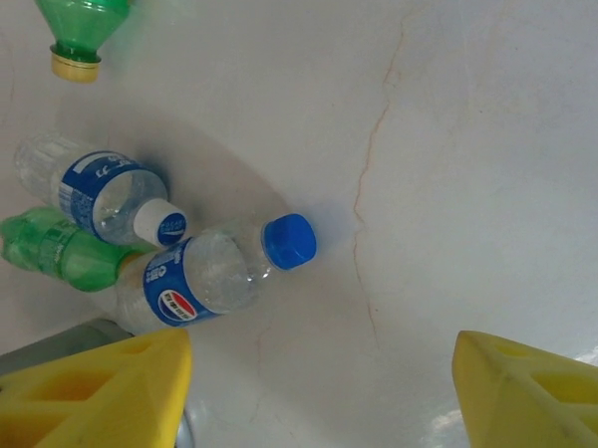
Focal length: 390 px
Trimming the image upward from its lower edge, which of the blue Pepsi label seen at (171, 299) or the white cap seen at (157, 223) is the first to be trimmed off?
the blue Pepsi label

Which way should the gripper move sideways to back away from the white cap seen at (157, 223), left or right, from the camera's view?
right

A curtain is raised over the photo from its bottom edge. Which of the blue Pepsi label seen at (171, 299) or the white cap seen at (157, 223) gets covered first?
the blue Pepsi label

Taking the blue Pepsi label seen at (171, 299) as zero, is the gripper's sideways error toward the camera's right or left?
right

